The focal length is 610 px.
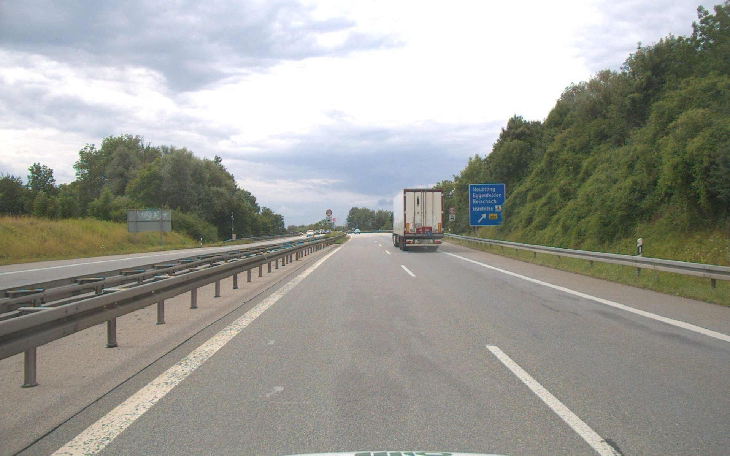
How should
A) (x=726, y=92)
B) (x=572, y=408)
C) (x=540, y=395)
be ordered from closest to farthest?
(x=572, y=408) → (x=540, y=395) → (x=726, y=92)

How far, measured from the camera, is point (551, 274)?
70.2 ft

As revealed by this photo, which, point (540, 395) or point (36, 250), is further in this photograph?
point (36, 250)

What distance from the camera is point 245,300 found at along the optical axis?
42.9 ft

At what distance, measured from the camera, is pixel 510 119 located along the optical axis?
65.8m

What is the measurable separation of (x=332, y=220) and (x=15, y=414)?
66.4 m

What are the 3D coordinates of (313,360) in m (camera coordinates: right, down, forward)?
(-0.67, 1.52, 7.18)

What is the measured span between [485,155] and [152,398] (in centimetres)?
6840

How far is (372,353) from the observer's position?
25.0 ft

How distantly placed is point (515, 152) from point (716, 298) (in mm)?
48248

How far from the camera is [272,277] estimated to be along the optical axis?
19563 mm

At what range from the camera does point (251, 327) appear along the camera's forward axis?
31.0ft

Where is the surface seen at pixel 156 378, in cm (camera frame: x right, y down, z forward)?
(-217, 149, 621)

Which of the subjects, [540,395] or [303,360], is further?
[303,360]

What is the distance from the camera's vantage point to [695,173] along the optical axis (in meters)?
24.6

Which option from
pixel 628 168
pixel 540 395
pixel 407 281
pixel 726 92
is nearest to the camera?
pixel 540 395

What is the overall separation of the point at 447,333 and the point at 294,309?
11.7 ft

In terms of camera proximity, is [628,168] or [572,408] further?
[628,168]

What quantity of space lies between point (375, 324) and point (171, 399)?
15.5 feet

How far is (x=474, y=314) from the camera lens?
11.3 metres

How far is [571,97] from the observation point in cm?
7580

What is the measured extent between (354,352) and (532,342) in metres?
2.53

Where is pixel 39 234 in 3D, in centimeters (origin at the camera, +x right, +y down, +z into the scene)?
(-2265, 68, 4198)
